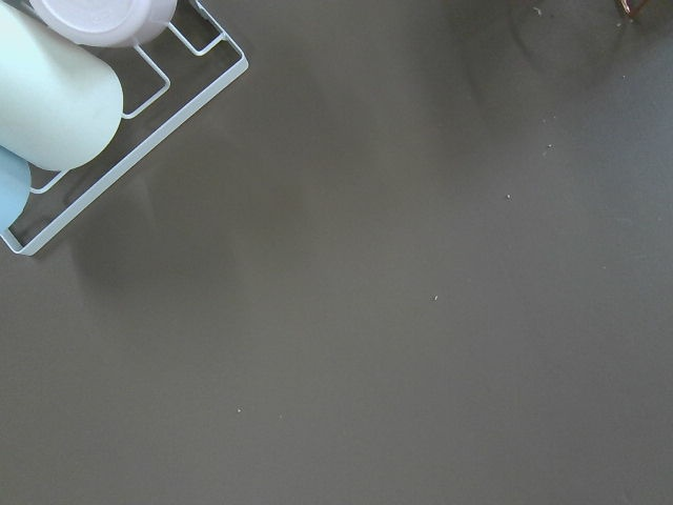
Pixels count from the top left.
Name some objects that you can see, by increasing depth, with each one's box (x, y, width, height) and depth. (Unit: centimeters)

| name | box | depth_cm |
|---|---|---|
| white cup | [0, 1, 123, 169] | 26.3 |
| light blue cup | [0, 147, 30, 83] | 28.7 |

